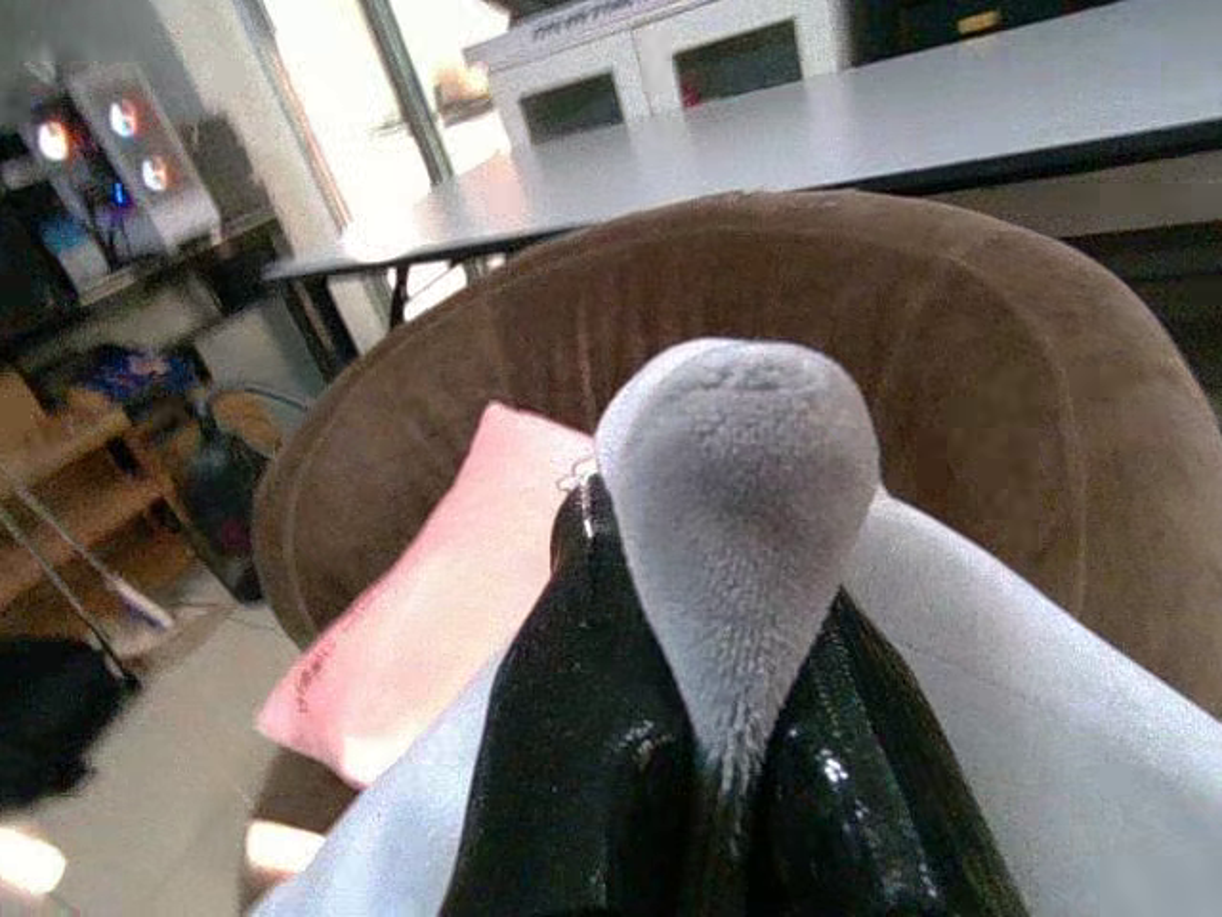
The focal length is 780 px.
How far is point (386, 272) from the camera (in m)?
1.113
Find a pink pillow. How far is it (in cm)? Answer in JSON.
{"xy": [388, 667], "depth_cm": 61.3}
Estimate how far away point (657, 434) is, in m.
0.063
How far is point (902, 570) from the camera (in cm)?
9.7
